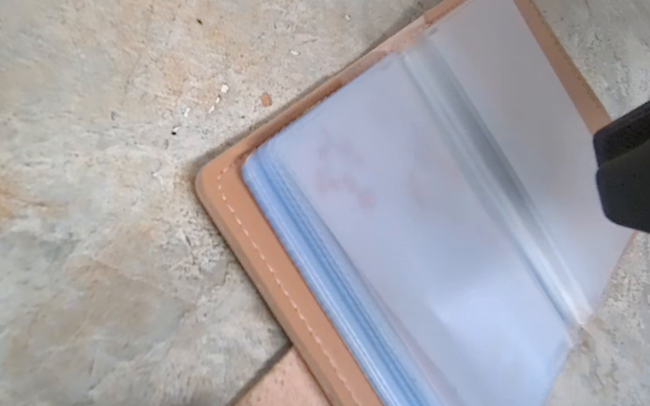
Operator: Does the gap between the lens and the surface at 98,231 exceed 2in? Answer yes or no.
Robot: yes
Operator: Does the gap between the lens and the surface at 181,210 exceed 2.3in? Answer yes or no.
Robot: yes
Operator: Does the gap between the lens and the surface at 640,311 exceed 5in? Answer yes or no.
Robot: yes
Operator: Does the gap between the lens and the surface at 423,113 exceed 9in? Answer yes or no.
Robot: no
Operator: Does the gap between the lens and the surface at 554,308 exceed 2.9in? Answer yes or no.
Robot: yes
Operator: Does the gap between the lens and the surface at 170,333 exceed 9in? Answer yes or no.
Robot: no
